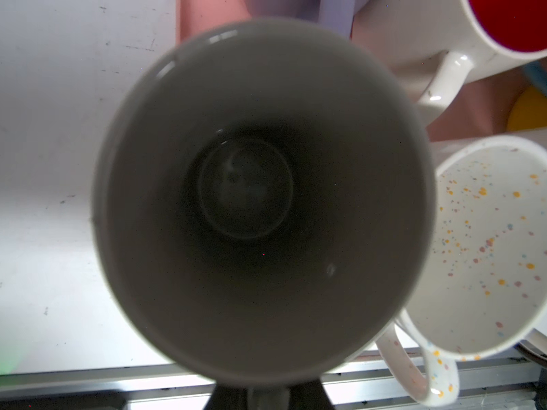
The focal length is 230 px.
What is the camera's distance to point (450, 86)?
4.46 inches

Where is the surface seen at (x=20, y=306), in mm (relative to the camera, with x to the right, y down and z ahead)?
(-171, 64, 151)

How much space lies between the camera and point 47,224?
14.7cm

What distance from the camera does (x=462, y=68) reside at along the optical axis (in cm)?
11.1

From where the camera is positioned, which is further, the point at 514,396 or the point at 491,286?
the point at 514,396

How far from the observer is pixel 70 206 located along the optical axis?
0.148 metres

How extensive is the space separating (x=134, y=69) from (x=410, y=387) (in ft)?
0.770

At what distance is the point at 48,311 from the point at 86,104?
13.4cm

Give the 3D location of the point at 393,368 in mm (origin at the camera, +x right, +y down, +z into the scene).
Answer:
(69, 88, 137)

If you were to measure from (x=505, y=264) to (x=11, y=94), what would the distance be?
294 mm

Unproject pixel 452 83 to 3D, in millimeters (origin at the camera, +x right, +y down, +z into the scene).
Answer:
(86, -55, 113)

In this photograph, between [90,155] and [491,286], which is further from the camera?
[90,155]

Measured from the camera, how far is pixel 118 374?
0.171 meters

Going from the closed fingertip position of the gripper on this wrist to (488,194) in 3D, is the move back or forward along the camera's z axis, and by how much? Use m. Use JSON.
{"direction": "forward", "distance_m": 0.032}

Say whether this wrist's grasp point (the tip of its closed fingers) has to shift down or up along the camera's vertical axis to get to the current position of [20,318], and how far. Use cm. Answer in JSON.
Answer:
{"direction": "down", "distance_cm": 2.4}

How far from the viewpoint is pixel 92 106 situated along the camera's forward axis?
0.466 ft

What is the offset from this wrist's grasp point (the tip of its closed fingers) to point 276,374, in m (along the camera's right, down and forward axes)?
(0.004, -0.013, -0.044)

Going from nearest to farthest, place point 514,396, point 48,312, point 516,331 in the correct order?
point 516,331 → point 48,312 → point 514,396

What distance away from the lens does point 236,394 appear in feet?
0.201

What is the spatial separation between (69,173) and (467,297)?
247 millimetres

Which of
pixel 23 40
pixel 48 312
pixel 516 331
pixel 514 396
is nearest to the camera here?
pixel 516 331

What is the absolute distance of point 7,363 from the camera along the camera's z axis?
0.155m

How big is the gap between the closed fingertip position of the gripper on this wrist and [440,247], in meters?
0.132

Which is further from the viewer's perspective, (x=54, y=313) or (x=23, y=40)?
(x=54, y=313)

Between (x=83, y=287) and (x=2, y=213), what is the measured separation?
0.214 ft

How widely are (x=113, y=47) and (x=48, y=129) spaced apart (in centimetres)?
6.3

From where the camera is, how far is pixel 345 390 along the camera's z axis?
21.4 cm
